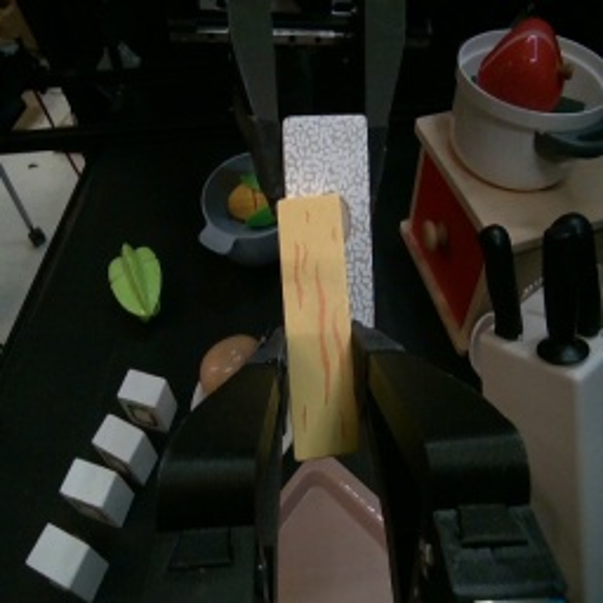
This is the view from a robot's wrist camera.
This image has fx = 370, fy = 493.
**Question:** Give the depth of the rice block at (330, 170) relative to the camera.
**Answer:** 13.9 centimeters

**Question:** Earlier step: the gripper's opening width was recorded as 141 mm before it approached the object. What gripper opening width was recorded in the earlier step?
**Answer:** 141 mm

**Question:** If I'm looking through this camera, how far away is the spot at (540, 36)?
**Answer:** 29.0 centimeters

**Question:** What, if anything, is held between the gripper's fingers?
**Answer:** A yellow slab with orange-red streaks

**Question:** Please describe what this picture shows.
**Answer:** A gripper holds a yellow slab with orange-red streaks above a dark surface, surrounded by white blocks, a grey bowl, a green star-shaped item, a white pot on a wooden cabinet and a block of black-handled knives.

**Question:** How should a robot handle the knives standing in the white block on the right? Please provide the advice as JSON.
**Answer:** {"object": "knives in the white block", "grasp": "by the black handle", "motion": "pull slowly along the direction of the slot", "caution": "keep the blade away from people and other objects"}

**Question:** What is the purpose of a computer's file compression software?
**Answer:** It reduces the size of files so that they take up less storage space and can be transferred more quickly.

